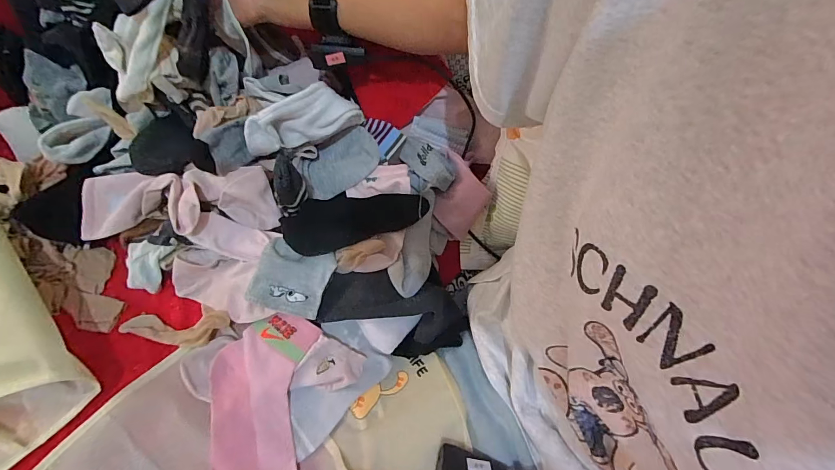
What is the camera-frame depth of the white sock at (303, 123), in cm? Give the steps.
Edge pixels: (248, 151), (353, 102)
True size parallel to the image plane ≈ 14.6 cm
Size in pixels = √((353 - 248)² + (151 - 102)²) = 116 px
Focal length ≈ 370 px
Distance = focal length · true size / size in pixels = 370 · 14.6 / 116 = 46.6 cm
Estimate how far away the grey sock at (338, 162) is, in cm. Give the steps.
Edge pixels: (306, 185), (377, 144)
True size parallel to the image plane ≈ 11.6 cm
Size in pixels = √((377 - 306)² + (185 - 144)²) = 82 px
Distance = focal length · true size / size in pixels = 370 · 11.6 / 82 = 52.3 cm
